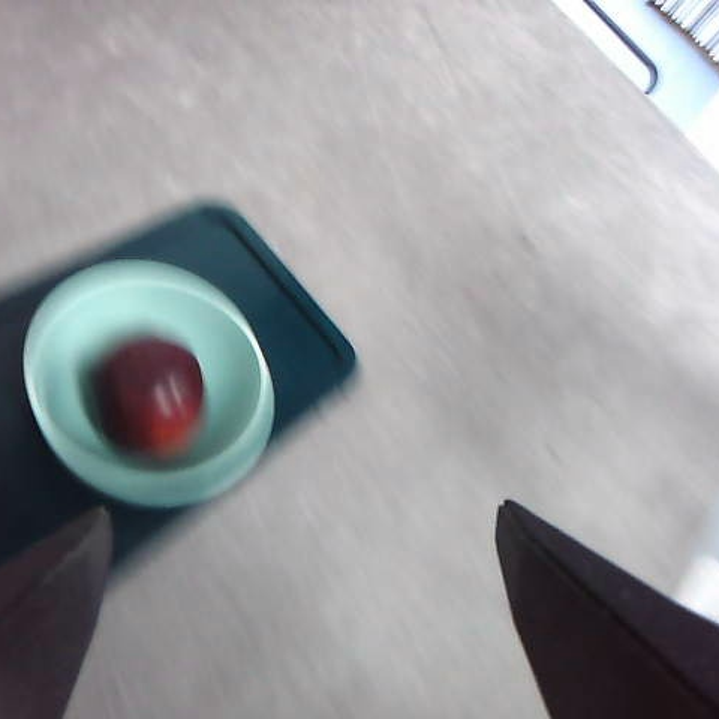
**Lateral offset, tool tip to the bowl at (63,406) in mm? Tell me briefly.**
For the bowl at (63,406): 131mm to the left.

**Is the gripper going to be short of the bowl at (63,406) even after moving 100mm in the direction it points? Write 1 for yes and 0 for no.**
1

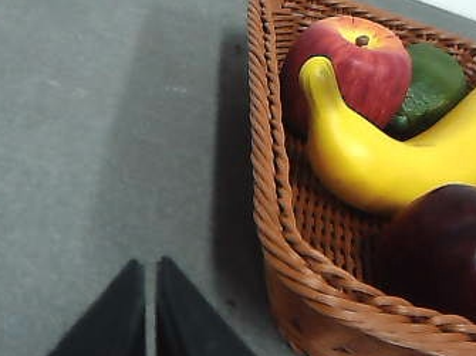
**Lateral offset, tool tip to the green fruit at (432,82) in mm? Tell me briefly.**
For the green fruit at (432,82): 167mm to the right.

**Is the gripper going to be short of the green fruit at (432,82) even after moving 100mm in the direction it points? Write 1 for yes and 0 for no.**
1

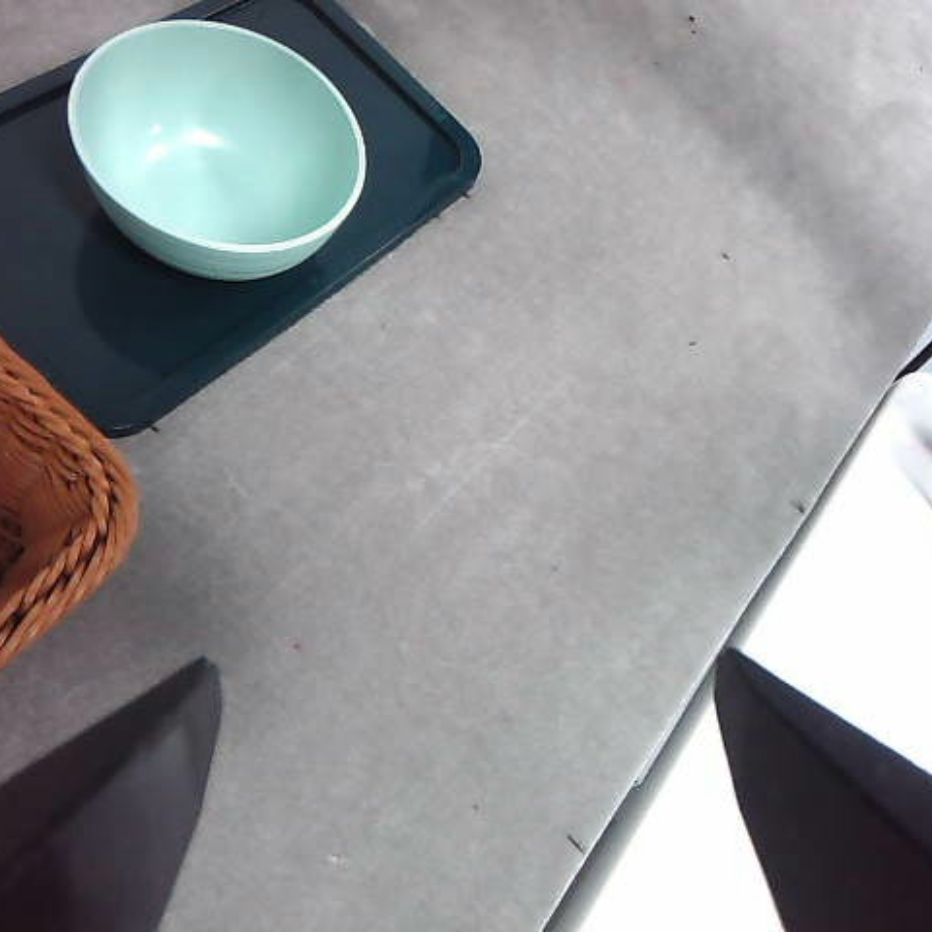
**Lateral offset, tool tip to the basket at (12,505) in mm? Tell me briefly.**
For the basket at (12,505): 169mm to the left.

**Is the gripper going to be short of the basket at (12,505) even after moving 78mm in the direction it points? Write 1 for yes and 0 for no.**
1

